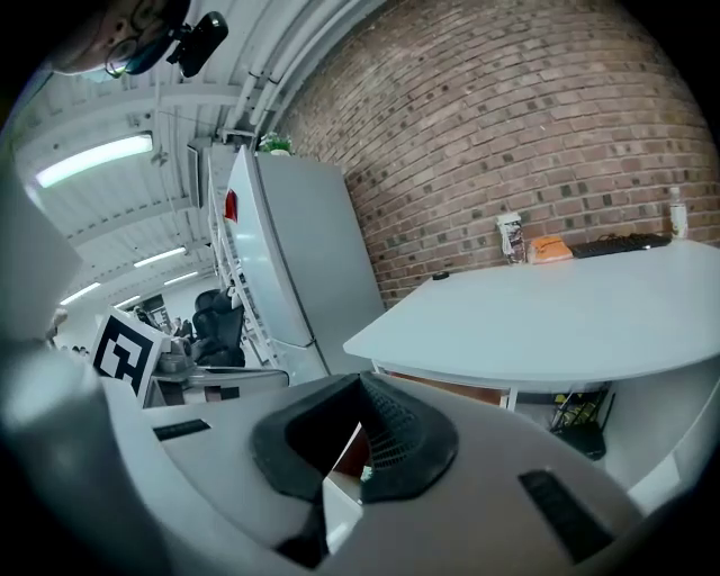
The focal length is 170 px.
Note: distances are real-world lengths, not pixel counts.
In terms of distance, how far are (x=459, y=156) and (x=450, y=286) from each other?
1.761ft

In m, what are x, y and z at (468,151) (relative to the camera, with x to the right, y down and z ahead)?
(0.434, -0.553, 0.494)

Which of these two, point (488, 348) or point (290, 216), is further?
point (290, 216)

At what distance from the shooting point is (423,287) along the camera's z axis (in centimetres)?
65.2

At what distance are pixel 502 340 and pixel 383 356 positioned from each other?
0.200m

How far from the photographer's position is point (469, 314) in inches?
12.91

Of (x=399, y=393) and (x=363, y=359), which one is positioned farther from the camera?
(x=363, y=359)

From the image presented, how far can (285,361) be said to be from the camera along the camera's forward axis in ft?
2.893

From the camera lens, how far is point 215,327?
42.93 inches

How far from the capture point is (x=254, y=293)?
83.0cm

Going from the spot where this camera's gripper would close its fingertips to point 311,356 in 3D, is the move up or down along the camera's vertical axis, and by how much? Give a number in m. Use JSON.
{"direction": "down", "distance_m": 0.208}

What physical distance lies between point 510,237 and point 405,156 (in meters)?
0.580

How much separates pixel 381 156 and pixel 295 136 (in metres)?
0.932

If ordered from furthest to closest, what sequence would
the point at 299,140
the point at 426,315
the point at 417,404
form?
the point at 299,140 > the point at 426,315 > the point at 417,404

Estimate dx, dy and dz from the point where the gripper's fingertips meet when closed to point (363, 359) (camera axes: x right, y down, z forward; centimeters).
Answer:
(3.0, 29.9, 71.7)

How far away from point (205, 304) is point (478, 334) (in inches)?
67.32

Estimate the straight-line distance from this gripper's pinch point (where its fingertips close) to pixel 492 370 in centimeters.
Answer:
19.0

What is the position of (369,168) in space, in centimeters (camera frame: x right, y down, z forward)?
(5.5, -66.1, 80.4)

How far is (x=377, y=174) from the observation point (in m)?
0.792

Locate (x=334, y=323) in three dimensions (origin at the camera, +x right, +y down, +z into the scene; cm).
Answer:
(-10.7, 14.5, 72.3)

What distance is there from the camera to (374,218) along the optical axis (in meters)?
0.904

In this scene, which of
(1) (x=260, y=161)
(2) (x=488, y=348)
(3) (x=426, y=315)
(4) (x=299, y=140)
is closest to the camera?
(2) (x=488, y=348)

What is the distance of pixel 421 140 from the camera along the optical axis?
0.588 m

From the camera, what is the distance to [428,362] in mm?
233

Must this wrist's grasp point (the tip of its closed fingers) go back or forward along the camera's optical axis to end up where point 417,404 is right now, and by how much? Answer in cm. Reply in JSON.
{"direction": "back", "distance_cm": 4.1}

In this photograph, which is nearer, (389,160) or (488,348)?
(488,348)

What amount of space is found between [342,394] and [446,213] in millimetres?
790
